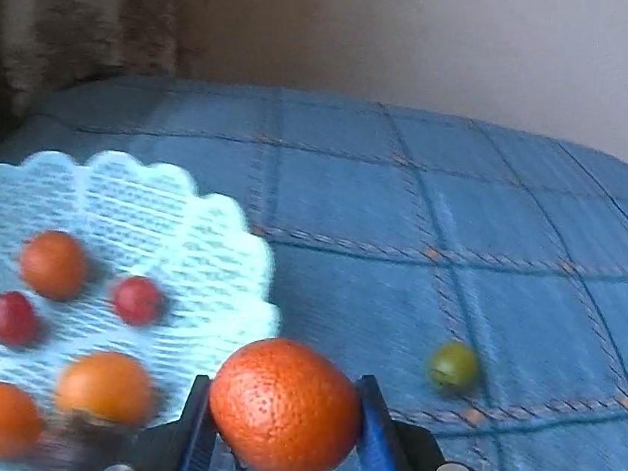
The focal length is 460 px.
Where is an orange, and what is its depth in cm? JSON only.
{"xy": [284, 406], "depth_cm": 9.8}
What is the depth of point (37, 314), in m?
0.216
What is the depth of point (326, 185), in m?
0.360
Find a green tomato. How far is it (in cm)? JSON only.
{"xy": [451, 366], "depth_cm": 22.5}
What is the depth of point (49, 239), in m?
0.228
